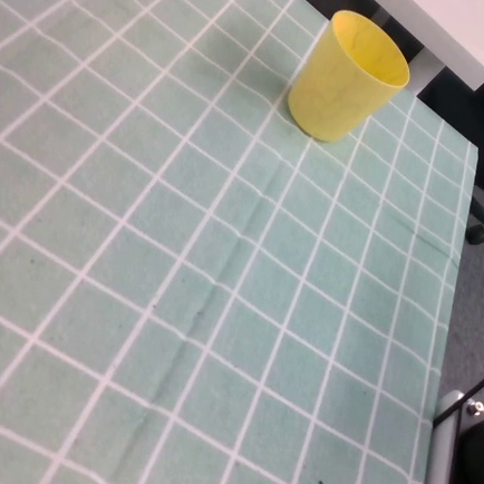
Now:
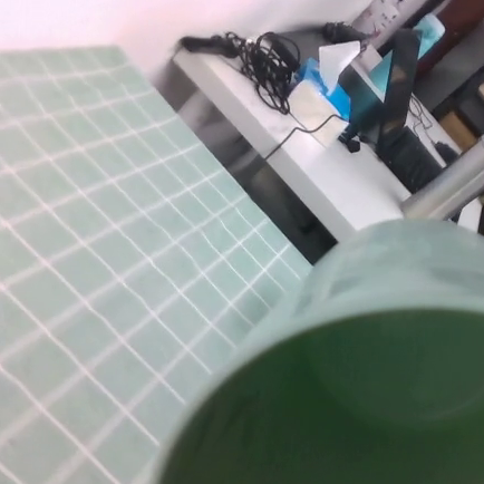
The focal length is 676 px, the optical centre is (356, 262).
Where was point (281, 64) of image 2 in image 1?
out of view
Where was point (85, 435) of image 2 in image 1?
[5, 212]
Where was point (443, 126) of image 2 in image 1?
out of view
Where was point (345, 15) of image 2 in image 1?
out of view
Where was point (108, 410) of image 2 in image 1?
[34, 182]
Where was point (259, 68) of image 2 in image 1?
out of view
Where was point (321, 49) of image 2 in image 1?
out of view
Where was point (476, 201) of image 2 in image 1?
out of view
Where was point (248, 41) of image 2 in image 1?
out of view
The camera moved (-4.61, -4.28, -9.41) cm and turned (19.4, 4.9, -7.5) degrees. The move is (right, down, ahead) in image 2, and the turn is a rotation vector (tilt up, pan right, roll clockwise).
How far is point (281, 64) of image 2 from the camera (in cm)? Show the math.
Match in image 1: out of view, so can't triangulate
Depth by eye ≈ 116.6 cm
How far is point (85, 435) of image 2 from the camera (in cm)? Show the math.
Match in image 1: (5, 212)
Lens distortion: small
With the camera's turn undone = (5, 212) rotated by (-19.4, -4.9, 7.5) degrees = (-86, 394)
Disparity in x = -86 − 85 = -171 px
Pixels from centre = -86 − 356 = -442 px
Depth = (focal length × move right − pixels from centre × move ahead) ÷ disparity = (676 × (-4.61) − (-442) × (-9.41)) ÷ (-171) = (-3116.36 − 4159.22) ÷ (-171) = -7275.58 ÷ (-171) = 42.5 cm
